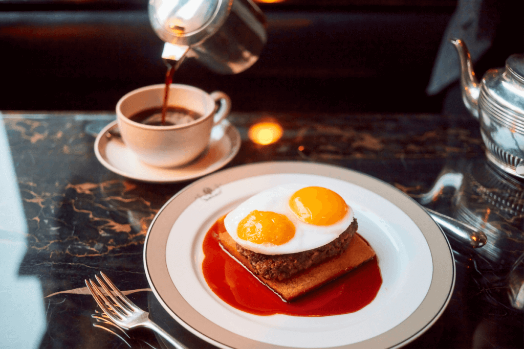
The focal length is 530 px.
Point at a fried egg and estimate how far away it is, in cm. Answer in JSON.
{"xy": [288, 219], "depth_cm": 44.6}
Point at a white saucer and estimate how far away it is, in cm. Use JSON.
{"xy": [170, 175], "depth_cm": 55.7}
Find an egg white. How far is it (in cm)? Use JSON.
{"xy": [282, 208], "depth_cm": 45.6}
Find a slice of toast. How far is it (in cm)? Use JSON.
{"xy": [310, 274], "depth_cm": 43.8}
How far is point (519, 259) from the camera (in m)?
0.48
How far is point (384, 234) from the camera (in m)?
0.48
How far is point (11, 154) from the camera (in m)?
0.58
